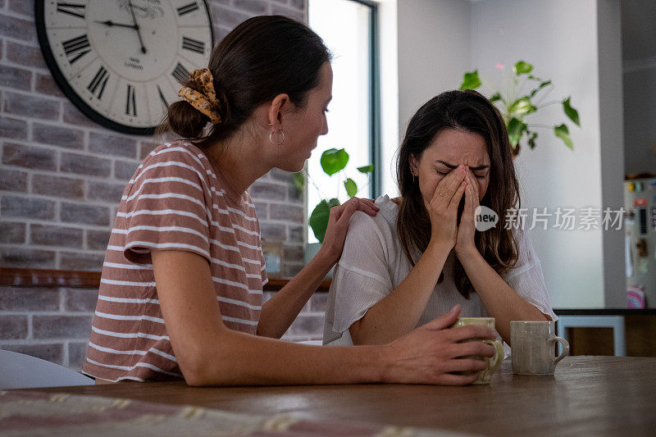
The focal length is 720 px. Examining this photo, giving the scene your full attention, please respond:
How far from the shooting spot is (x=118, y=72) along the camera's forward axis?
2801mm

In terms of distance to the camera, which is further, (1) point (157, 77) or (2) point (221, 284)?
(1) point (157, 77)

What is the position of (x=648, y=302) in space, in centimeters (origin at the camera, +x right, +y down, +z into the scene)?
(251, 66, 562)

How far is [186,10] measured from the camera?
3.01 meters

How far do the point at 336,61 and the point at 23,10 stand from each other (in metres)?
1.82

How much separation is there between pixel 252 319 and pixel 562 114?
3.19 m

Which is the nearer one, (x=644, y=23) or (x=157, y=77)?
(x=157, y=77)

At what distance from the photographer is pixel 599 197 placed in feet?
12.7

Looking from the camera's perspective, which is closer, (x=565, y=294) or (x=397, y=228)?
(x=397, y=228)

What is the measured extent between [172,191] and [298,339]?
7.39 ft

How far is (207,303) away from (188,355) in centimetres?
8

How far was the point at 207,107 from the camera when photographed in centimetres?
128

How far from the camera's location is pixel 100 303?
3.97ft

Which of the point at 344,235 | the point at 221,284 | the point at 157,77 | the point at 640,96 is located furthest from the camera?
the point at 640,96

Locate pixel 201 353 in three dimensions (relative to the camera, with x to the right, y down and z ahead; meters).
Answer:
(-0.17, 0.18, 0.94)

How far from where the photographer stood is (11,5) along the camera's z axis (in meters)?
2.50

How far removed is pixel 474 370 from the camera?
0.98 m

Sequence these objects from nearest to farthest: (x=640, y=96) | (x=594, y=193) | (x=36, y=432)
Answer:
(x=36, y=432)
(x=594, y=193)
(x=640, y=96)

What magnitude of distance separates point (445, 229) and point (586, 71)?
9.14 ft

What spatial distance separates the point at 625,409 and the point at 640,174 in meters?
5.51

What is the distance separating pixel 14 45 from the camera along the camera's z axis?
251cm

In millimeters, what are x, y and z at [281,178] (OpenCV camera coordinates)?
(-217, -188, 3350)

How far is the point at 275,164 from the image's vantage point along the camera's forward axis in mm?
1385
